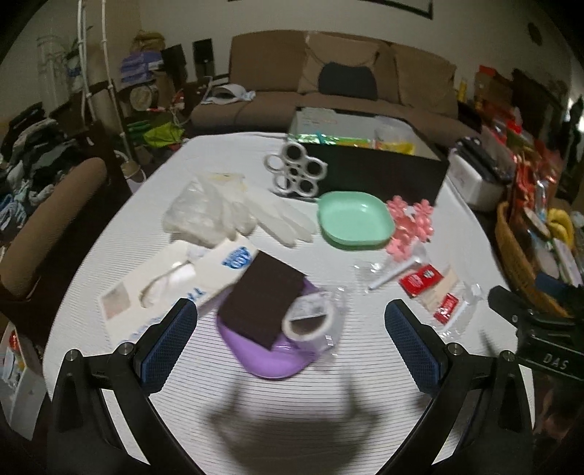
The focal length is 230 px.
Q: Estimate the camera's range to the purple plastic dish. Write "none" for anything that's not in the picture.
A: It's roughly 8.3 inches from the lens.
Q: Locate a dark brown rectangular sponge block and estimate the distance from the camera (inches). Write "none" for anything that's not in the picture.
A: 265,296, 9.6 inches
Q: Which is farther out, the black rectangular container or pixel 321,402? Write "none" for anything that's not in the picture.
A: Probably the black rectangular container.
